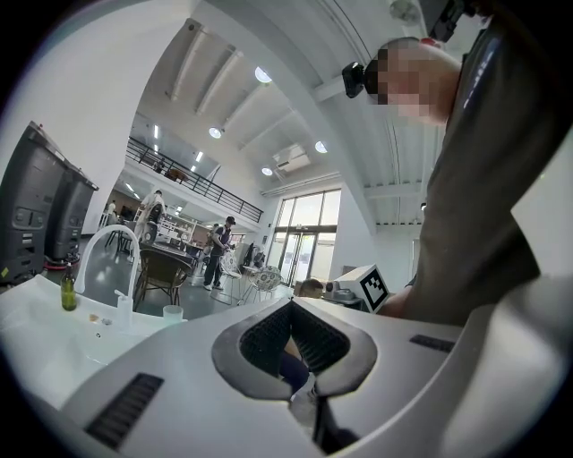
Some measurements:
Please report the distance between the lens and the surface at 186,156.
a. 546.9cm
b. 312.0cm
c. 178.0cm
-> a.
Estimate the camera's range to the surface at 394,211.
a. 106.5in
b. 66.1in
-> a.
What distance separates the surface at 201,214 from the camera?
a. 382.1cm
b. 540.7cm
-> b.
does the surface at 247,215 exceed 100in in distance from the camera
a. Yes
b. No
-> a.
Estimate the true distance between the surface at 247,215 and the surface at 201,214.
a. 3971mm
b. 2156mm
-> b.
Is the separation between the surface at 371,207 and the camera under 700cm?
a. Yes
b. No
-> a.
